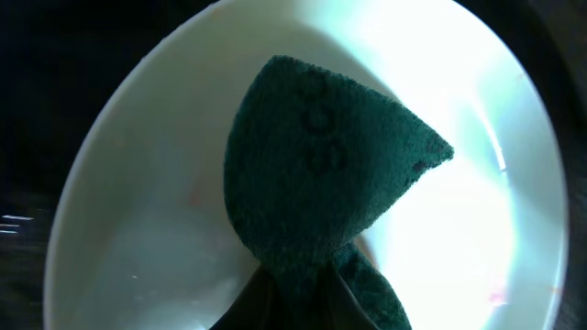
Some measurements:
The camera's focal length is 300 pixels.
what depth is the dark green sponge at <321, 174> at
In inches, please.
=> 2.8 in
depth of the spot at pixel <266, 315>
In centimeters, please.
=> 6.4 cm
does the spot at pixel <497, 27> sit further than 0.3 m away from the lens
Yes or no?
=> no
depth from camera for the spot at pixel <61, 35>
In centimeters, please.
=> 8.5 cm
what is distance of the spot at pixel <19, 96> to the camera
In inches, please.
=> 3.2 in
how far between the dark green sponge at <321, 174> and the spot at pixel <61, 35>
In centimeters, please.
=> 8.5 cm
